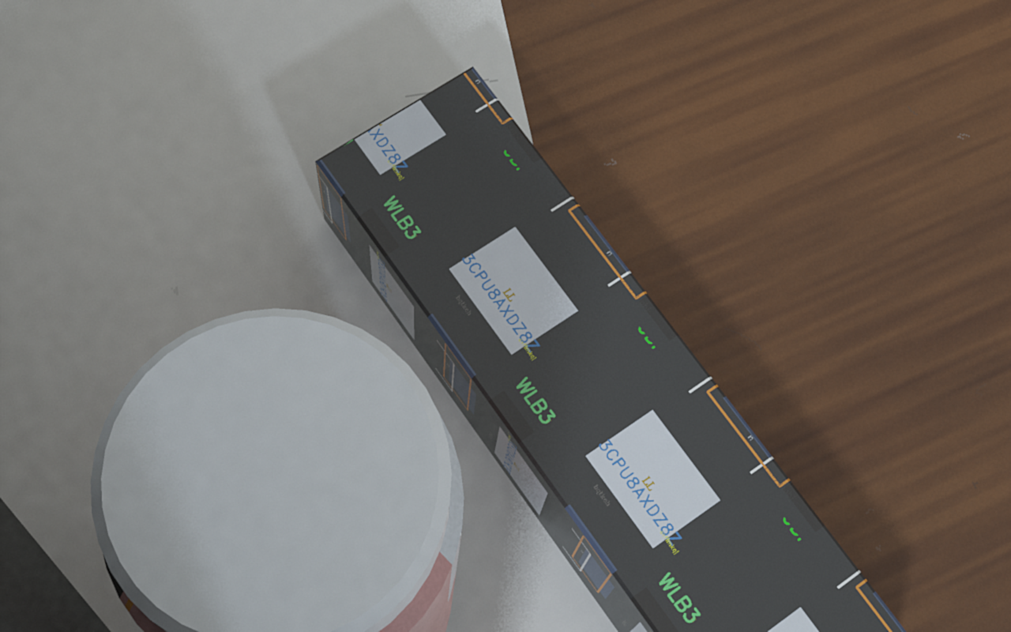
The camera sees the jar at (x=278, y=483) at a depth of 232 mm.
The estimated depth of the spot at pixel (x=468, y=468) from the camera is 362 mm.
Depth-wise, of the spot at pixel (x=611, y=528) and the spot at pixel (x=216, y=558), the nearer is the spot at pixel (x=216, y=558).
